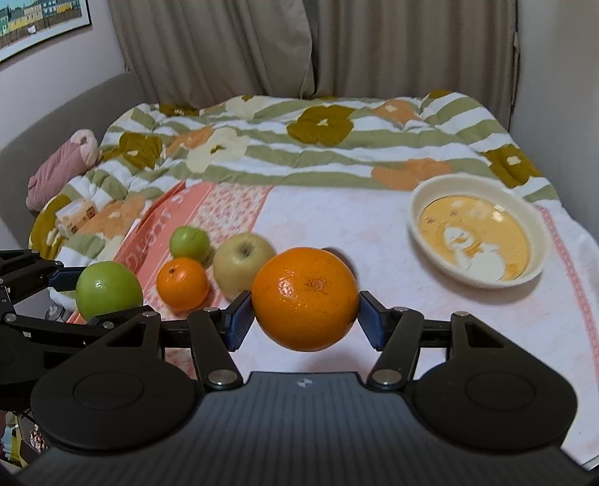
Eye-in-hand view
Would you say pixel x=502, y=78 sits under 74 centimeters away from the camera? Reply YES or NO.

NO

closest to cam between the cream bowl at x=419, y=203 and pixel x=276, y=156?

The cream bowl at x=419, y=203, I think.

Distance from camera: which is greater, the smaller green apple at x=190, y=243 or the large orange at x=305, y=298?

My answer is the smaller green apple.

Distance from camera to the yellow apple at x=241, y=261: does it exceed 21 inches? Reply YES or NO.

NO

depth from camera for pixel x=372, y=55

Its depth is about 43.6 inches.

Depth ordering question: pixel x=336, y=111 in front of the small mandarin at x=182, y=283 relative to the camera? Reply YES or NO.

NO

